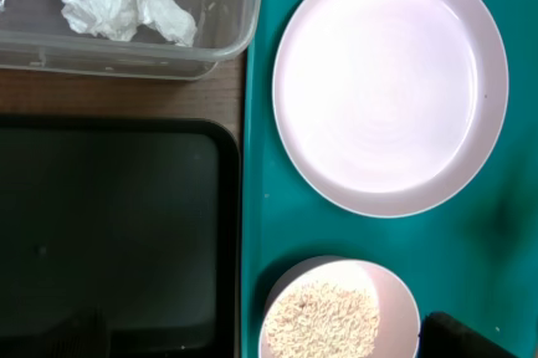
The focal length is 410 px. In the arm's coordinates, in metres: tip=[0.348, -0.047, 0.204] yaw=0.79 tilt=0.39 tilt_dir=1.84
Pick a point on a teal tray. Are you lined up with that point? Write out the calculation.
Teal tray: at (472, 252)
Where the gripper would land: (207, 197)
Offset right in the picture ≈ 0.228 m
Offset up in the picture ≈ -0.053 m
Picture right, in the arm's axes = (cos(yaw), sin(yaw)) = (cos(0.79), sin(0.79)) = (0.704, 0.710)
Picture up, in the arm's axes = (-sin(yaw), cos(yaw)) = (-0.710, 0.704)
Move = offset right × picture right + offset up × picture up = 0.228 × (0.704, 0.710) + (-0.053) × (-0.710, 0.704) = (0.198, 0.125) m
Target = tip + move = (0.348, -0.047) + (0.198, 0.125) = (0.546, 0.078) m
Distance to move = √(0.198² + 0.125²) = 0.234 m
Lined up (within 0.02 m)? 0.234 ≥ 0.02, so no
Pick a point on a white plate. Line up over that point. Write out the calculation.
White plate: at (390, 71)
Where the gripper would land: (207, 197)
Offset right in the picture ≈ 0.139 m
Offset up in the picture ≈ 0.096 m
Picture right, in the arm's axes = (cos(yaw), sin(yaw)) = (cos(0.79), sin(0.79)) = (0.704, 0.710)
Picture up, in the arm's axes = (-sin(yaw), cos(yaw)) = (-0.710, 0.704)
Move = offset right × picture right + offset up × picture up = 0.139 × (0.704, 0.710) + 0.096 × (-0.710, 0.704) = (0.030, 0.166) m
Target = tip + move = (0.348, -0.047) + (0.030, 0.166) = (0.378, 0.119) m
Distance to move = √(0.030² + 0.166²) = 0.169 m
Lined up to begin with (within 0.02 m)? 0.169 ≥ 0.02, so no
